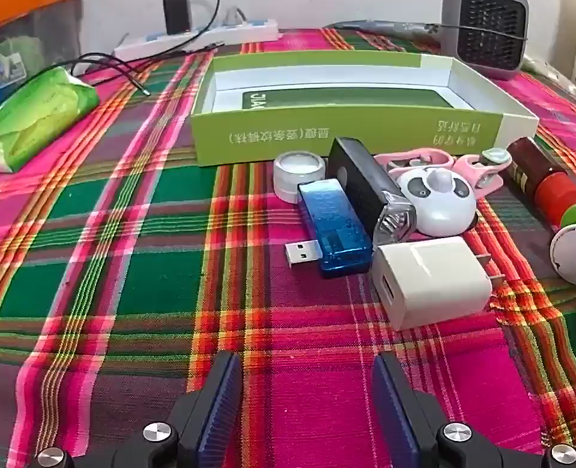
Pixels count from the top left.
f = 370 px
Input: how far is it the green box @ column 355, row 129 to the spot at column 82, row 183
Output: approximately 185mm
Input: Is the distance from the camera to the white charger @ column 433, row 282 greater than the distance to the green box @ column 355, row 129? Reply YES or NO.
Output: NO
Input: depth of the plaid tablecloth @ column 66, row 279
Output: approximately 161mm
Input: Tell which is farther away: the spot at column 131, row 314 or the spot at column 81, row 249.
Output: the spot at column 81, row 249
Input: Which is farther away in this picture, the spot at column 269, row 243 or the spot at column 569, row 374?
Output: the spot at column 269, row 243
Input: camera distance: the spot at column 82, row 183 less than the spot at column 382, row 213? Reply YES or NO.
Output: NO
